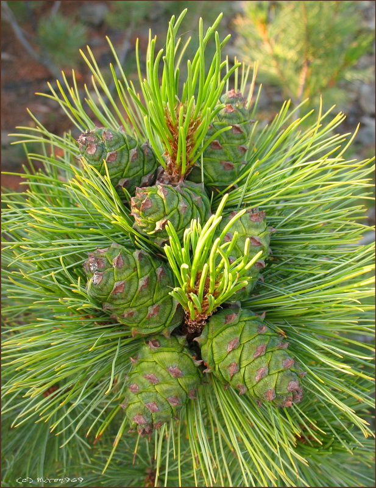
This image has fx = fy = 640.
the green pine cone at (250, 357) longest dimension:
2.4 inches
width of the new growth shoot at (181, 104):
2.0 inches
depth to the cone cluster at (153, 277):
13.1 inches
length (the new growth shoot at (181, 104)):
3.5 inches
